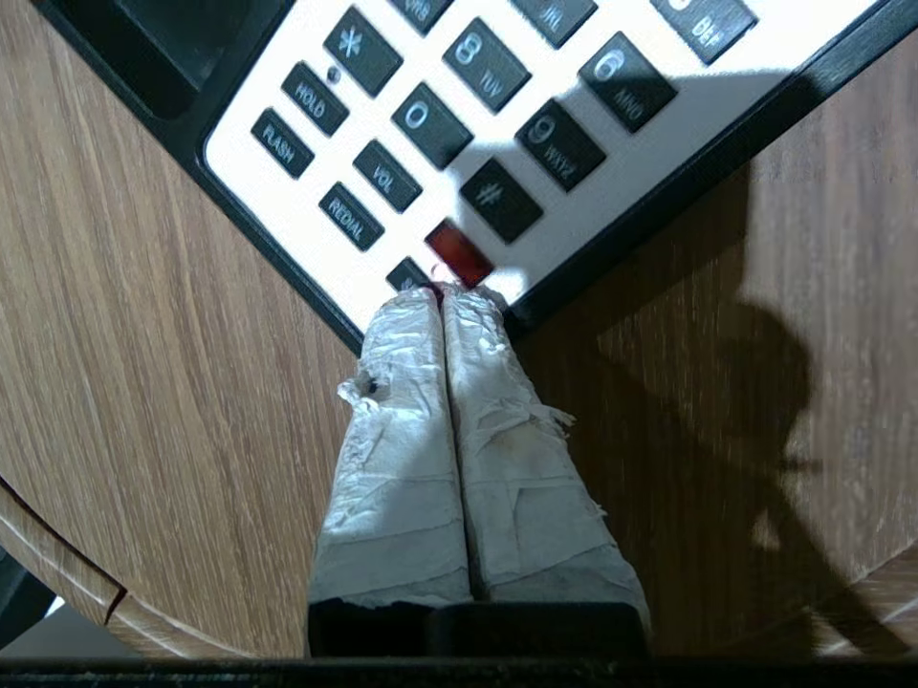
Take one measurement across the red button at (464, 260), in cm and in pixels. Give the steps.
Actual size ≈ 1.5 cm
Edges: (434, 228), (483, 280)
Apparent size = √((483 − 434)² + (280 − 228)²) = 71 px
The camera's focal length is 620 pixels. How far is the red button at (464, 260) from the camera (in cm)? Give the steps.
Distance from the camera = focal length × actual size ÷ apparent size = 620 × 1.5 ÷ 71 = 13.1 cm
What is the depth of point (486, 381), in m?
0.098
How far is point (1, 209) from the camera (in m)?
0.205
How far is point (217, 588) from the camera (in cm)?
21.9
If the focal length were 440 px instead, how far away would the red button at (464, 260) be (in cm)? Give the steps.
Distance from the camera = focal length × actual size ÷ apparent size = 440 × 1.5 ÷ 71 = 9.3 cm
